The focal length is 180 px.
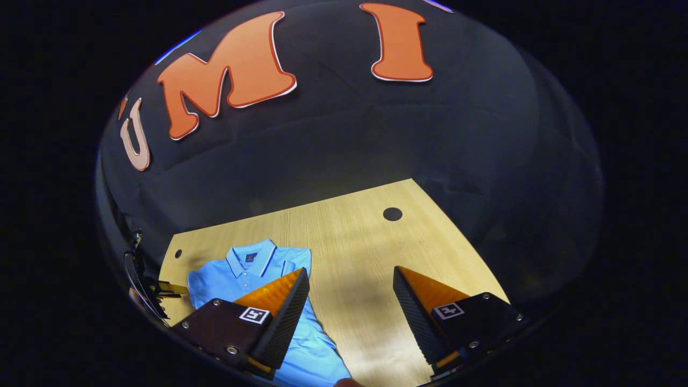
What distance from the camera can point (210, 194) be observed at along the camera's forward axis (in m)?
0.417

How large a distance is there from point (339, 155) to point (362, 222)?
0.688ft

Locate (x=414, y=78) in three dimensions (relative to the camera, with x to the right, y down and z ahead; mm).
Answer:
(157, -310, 280)

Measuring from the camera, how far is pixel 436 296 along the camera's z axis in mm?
82

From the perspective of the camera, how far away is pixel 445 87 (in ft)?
0.972

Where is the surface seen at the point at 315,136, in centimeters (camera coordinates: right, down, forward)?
(-7.0, -15.9, 37.0)

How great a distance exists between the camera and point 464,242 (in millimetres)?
331

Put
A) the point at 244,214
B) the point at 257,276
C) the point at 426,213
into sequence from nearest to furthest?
the point at 257,276
the point at 426,213
the point at 244,214

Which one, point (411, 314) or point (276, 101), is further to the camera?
point (276, 101)

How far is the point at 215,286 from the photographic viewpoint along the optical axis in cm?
29.8

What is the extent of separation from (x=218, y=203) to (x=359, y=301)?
51.8 cm

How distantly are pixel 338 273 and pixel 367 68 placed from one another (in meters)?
0.499

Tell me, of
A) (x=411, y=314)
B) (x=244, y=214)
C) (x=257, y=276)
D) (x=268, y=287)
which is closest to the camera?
(x=411, y=314)

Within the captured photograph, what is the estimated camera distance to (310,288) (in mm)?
314

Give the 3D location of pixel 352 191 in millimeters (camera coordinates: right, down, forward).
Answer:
(21, -24, 549)

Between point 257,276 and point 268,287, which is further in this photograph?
point 257,276

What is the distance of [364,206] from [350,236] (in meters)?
0.122

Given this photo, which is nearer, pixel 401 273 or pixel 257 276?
pixel 401 273

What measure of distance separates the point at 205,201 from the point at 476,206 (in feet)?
3.230

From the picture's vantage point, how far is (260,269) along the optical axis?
353 mm

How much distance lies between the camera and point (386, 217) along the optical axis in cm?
45.3

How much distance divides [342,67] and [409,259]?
479 mm

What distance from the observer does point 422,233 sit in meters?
0.388
